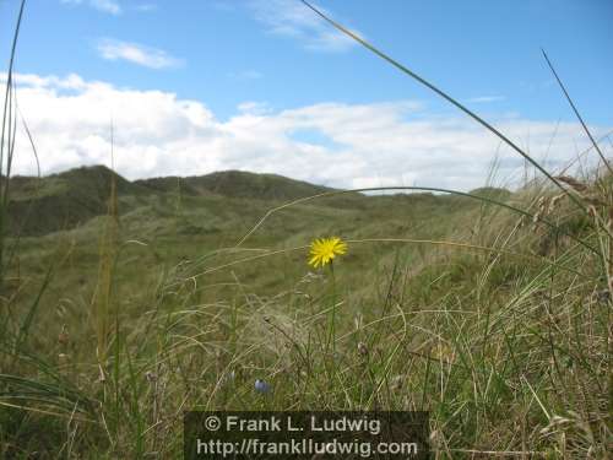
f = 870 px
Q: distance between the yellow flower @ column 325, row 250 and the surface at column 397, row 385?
Straight line: 0.113 m.
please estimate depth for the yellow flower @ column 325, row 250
0.654 m from the camera.
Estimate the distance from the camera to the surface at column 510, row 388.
Somewhere near 0.630 m.
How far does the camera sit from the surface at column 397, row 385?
It's 0.631 m away.
